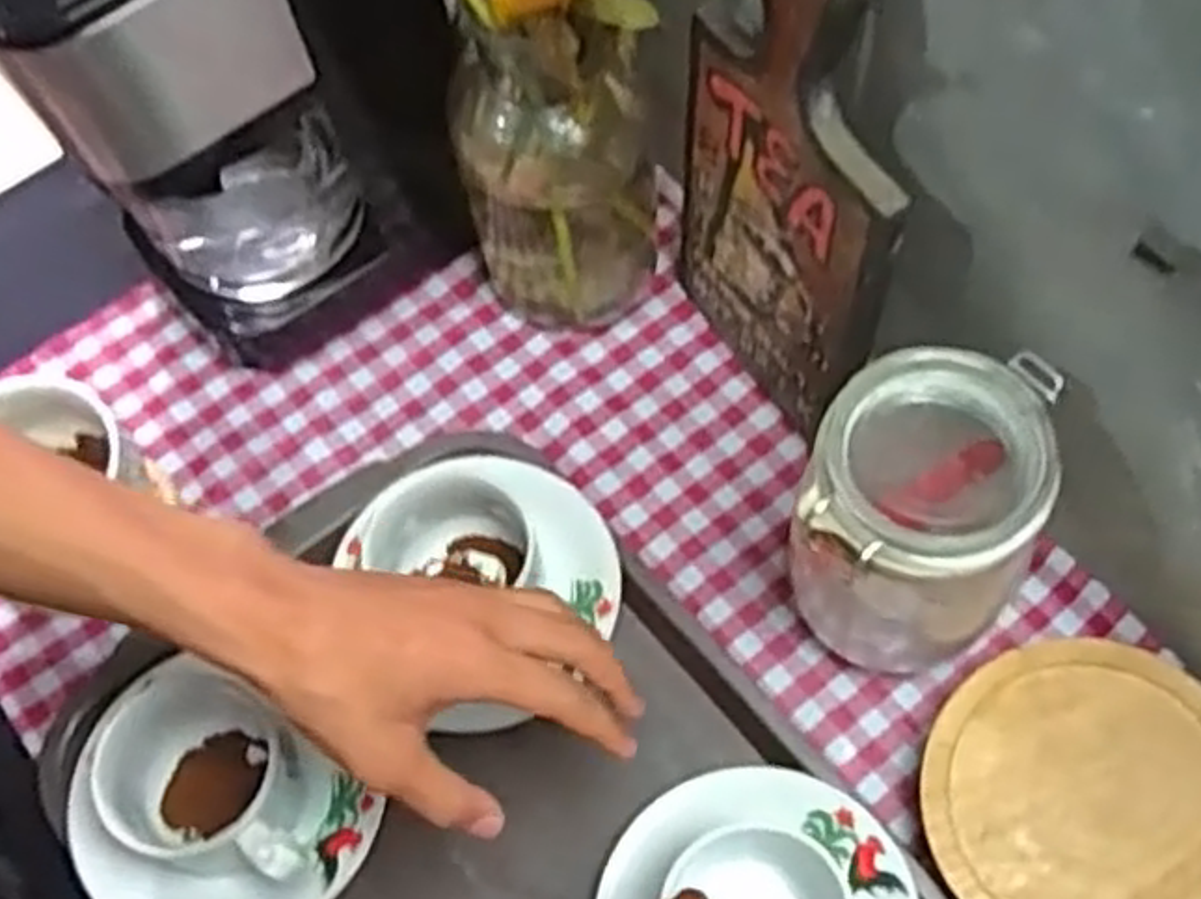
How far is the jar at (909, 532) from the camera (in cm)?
54.9
